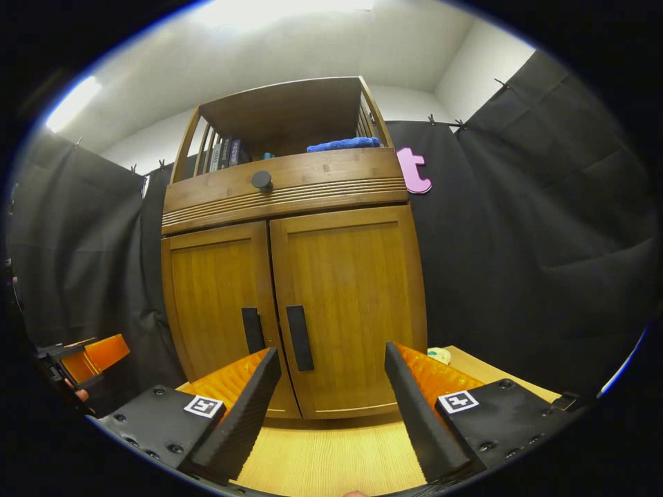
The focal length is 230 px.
1. depth from camera for pixel <433, 273>
A. 4230 millimetres B. 1033 millimetres C. 2090 millimetres D. 8562 millimetres
B
2. What's the depth to pixel <213, 241>?
A. 796 millimetres B. 1504 millimetres C. 422 millimetres
C
3. Estimate the distance between the camera and pixel <503, 261>.
A. 1881 millimetres B. 879 millimetres
B
4. Tell me: pixel <405, 114> or pixel <217, 206>, which is nearer the camera?
A. pixel <405, 114> B. pixel <217, 206>
B
